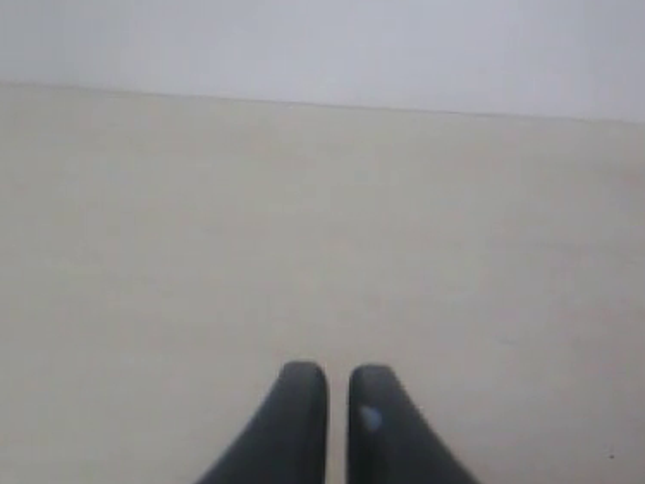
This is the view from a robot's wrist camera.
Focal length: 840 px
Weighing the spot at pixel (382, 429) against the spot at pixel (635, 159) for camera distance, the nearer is the spot at pixel (382, 429).
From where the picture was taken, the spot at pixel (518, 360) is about 41.9 centimeters away.
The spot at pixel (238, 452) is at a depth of 8.9 centimeters.
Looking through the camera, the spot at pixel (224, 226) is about 52.6 centimeters away.
